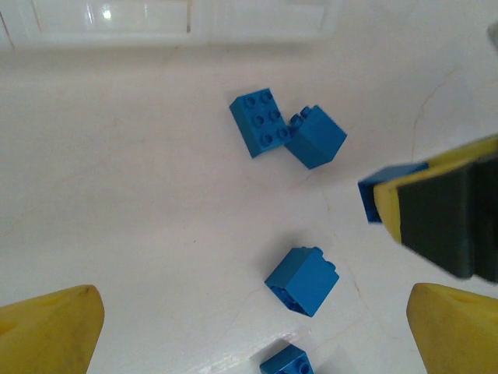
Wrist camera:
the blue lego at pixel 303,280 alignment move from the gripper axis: 4cm to the right / 8cm down.
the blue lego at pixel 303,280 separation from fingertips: 13cm.
